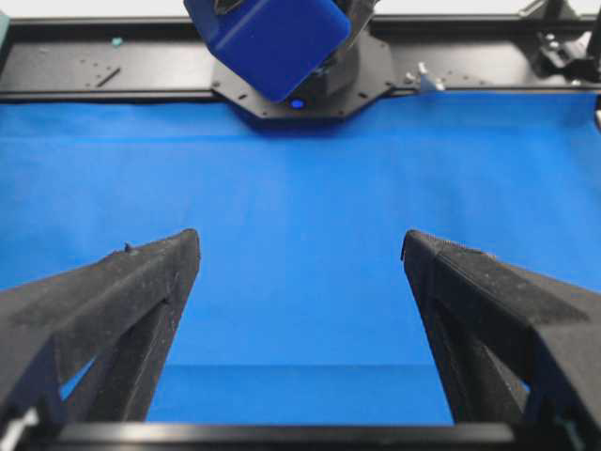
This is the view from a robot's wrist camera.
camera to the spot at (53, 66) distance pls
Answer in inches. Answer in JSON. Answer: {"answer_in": 28.2}
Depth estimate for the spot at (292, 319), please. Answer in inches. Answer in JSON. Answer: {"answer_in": 18.3}
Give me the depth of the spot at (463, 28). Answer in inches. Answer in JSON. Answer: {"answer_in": 29.8}
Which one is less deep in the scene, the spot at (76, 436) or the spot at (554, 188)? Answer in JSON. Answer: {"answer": "spot at (76, 436)"}
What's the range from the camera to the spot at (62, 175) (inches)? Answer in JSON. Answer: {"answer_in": 22.7}
